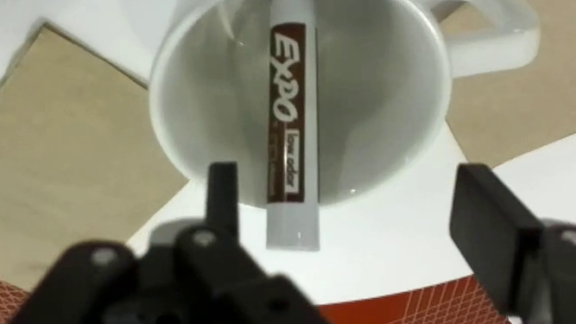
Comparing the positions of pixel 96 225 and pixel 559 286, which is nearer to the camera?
pixel 559 286

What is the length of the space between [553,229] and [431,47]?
7.6 centimetres

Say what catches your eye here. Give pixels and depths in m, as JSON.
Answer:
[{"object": "marker", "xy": [287, 112], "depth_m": 0.220}]

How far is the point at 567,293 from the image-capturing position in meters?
0.105

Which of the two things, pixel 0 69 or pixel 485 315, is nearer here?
pixel 0 69

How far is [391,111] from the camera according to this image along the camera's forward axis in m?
0.230

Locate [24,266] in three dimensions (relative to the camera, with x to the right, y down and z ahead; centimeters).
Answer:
(-15.9, 6.3, 37.2)

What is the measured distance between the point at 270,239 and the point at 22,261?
218mm

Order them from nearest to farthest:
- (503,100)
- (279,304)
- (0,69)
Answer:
(279,304), (0,69), (503,100)

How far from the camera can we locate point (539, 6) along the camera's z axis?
288 mm

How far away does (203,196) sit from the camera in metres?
0.349

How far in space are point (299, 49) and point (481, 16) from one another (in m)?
0.105

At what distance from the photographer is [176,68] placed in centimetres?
20.6

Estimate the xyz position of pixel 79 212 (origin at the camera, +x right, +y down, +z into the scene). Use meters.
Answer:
(-0.117, 0.029, 0.348)

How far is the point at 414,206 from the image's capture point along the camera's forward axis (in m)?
0.371

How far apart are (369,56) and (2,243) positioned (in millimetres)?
243

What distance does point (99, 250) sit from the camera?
113mm

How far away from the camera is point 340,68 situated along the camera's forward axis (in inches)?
10.17
